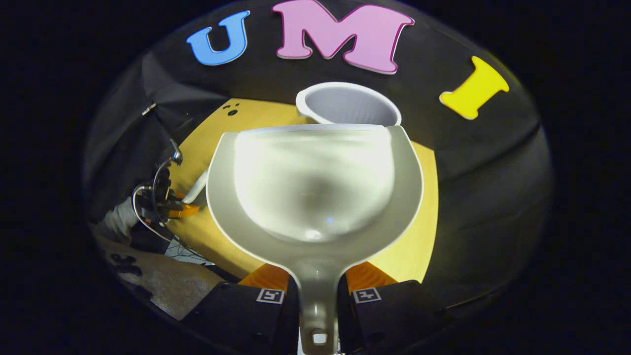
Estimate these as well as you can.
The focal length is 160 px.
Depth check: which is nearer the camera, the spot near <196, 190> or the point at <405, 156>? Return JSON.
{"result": "point at <405, 156>"}
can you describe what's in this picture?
a gripper holds a pale dustpan over a yellowish board, with a light grey bowl-like container behind it and colourful letters on a dark surface.
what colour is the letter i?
bright yellow
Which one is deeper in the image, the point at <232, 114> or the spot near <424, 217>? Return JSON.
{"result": "point at <232, 114>"}
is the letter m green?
no, it's pink
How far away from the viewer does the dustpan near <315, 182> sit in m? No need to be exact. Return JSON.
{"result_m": 0.16}
